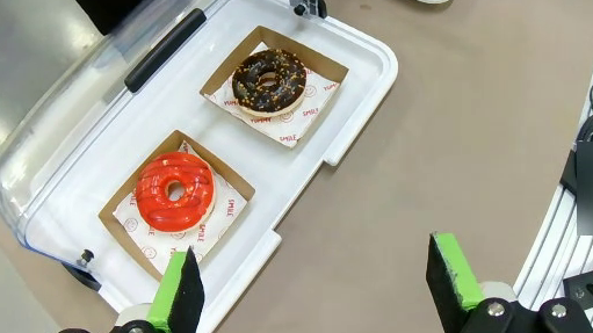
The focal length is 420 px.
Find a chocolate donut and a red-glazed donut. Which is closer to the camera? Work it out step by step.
Chocolate donut: at (269, 82), depth: about 51.6 cm
Red-glazed donut: at (168, 215), depth: about 43.8 cm
Comparison: 43.8 < 51.6
Answer: red-glazed donut
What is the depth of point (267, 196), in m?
0.470
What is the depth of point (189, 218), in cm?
44.0
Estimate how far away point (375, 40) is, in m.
0.541
